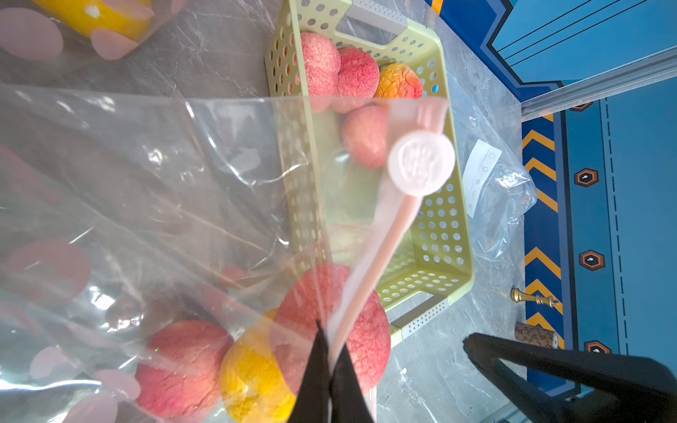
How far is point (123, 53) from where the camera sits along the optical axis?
0.166 m

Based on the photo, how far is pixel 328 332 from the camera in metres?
0.089

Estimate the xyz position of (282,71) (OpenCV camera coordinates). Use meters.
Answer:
(-0.043, -0.112, 0.208)

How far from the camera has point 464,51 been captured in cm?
50.8

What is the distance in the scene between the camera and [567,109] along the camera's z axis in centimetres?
66.7

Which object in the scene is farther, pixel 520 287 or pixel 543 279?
pixel 543 279

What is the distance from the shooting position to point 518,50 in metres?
0.559

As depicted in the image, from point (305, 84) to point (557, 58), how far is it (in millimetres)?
727

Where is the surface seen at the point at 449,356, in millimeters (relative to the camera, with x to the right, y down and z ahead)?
(200, 238, 402)

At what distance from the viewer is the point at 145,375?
16.3cm

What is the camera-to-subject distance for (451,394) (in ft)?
1.313

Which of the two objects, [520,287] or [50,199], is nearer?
[50,199]

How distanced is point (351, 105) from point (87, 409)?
31.8cm

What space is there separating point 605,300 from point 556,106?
1.605 ft

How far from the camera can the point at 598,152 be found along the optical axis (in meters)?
0.604

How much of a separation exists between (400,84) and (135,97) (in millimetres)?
261

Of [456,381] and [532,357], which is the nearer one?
[532,357]
